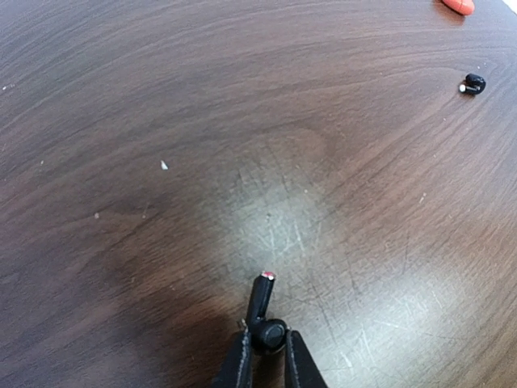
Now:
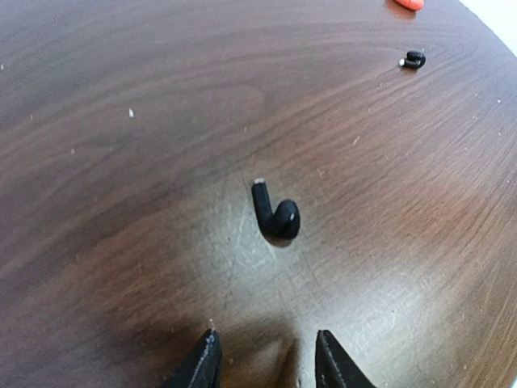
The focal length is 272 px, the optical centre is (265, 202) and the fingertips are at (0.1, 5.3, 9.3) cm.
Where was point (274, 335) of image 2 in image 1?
out of view
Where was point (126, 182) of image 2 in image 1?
[168, 261]
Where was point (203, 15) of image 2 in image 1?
[243, 23]
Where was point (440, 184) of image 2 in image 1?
[496, 241]
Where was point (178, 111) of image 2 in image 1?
[223, 166]
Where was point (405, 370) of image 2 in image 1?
out of view
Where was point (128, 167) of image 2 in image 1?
[168, 242]
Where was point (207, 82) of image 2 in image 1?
[255, 121]
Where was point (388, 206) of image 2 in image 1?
[448, 275]
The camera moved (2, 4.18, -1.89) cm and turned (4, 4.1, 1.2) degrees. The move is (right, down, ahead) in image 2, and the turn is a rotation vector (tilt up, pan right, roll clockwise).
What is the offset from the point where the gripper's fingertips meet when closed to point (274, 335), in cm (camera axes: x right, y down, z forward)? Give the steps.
In image 1: out of view, so can't triangulate
Depth ~ 10.5 cm
Right of the camera ~ 0.4 cm
Down from the camera ~ 5.6 cm
From the fingertips = (right, down, depth) - fingertips = (0.4, 5.6, 10.5) - (0.1, 5.3, 9.3) = (0.3, 0.3, 1.2) cm
If I closed now, would that point be between the fingertips? maybe
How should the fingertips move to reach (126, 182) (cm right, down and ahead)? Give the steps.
In image 1: (168, 261)
Lens distortion: large, but it mostly cancels out here
Corrected for the turn = (168, 261) rotated by (-4, -4.1, -1.2) degrees = (145, 286)
Disparity in y = 286 - 182 = 104 px
Pixels from centre = 286 - 202 = 84 px
Depth = (focal length * move down - pixels from centre * move ahead) / disparity = (272 * 4.18 - 84 * (-1.89)) / 104 = (1136.96 - (-158.76)) / 104 = 1295.72 / 104 = 12.5 cm
Right of the camera ~ -7.0 cm
Down from the camera ~ -1.0 cm
From the fingertips = (right, down, depth) - fingertips = (-7.0, -1.0, 12.5) - (0.1, 5.3, 9.3) = (-7.1, -6.3, 3.2) cm
If I closed now, would that point be between the fingertips? no
